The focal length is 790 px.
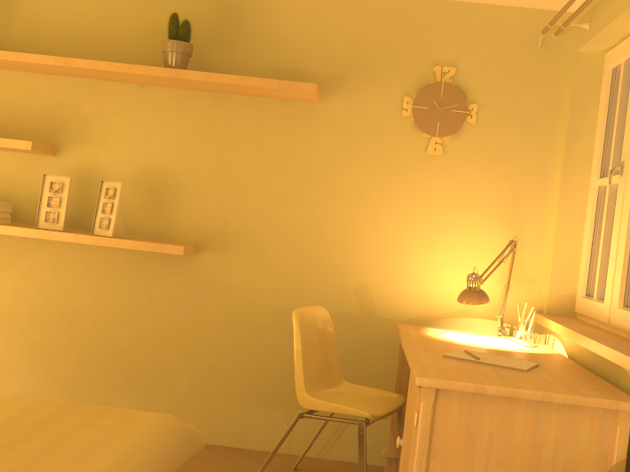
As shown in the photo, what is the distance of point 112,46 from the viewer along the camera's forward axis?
3.92m

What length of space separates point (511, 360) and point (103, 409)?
1454 millimetres

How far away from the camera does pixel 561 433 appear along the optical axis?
2367mm

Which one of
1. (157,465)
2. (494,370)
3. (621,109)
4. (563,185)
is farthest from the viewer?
(563,185)

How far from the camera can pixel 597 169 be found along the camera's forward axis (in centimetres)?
362

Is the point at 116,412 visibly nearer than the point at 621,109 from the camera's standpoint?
Yes

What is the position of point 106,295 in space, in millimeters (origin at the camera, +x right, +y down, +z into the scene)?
(-1036, 298, 3929)

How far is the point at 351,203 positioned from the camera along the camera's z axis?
3.86 metres

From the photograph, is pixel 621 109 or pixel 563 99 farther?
pixel 563 99

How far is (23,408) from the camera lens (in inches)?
103

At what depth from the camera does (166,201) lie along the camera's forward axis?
3910mm

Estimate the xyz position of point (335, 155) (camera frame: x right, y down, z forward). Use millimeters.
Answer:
(102, -393, 3860)

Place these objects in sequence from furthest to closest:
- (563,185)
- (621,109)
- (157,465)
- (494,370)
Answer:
(563,185) > (621,109) > (494,370) > (157,465)

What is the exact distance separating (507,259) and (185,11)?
1993 mm

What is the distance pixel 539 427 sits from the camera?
7.78 feet

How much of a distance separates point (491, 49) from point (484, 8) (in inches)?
7.9

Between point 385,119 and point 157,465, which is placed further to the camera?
point 385,119

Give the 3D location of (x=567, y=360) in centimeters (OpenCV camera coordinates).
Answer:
(99, 49, 308)

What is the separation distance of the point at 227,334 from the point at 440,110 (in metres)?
1.51

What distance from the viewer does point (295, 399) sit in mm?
3877

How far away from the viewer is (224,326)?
153 inches

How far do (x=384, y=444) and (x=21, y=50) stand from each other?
2.66 meters

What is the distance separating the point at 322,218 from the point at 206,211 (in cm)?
58
